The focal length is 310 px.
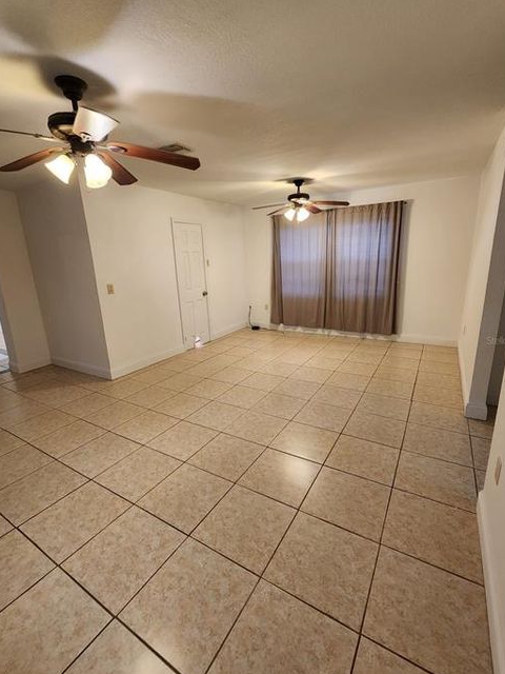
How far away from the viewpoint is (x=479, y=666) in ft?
3.80

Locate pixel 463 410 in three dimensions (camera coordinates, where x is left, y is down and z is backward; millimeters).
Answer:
(-1992, 696, -2931)

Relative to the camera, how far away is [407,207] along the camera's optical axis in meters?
4.71

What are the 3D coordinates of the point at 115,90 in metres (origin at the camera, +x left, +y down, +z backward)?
(0.80, -1.44, -1.79)

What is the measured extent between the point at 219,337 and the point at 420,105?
14.4 ft

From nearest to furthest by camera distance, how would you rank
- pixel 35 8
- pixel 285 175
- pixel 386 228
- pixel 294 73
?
1. pixel 35 8
2. pixel 294 73
3. pixel 285 175
4. pixel 386 228

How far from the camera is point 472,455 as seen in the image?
2.32 m

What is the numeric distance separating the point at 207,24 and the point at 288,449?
2.56 m

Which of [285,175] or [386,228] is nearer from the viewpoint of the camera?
[285,175]

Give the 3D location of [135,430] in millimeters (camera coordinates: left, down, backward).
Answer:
(1082, 861, -2795)

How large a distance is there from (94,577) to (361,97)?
316 cm

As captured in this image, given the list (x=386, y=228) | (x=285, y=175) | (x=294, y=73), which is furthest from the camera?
(x=386, y=228)

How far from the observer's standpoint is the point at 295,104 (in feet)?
6.75

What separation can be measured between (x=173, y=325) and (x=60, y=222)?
1964mm

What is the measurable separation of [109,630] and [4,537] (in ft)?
3.09

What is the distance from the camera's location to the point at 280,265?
584 cm

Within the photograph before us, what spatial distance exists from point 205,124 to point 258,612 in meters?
2.98

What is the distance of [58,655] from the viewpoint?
1209mm

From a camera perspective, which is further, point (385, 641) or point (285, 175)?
point (285, 175)

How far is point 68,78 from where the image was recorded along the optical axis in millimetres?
1625

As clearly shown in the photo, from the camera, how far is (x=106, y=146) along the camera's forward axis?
6.08ft

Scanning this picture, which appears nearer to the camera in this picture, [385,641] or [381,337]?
[385,641]

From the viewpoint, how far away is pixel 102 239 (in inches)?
145
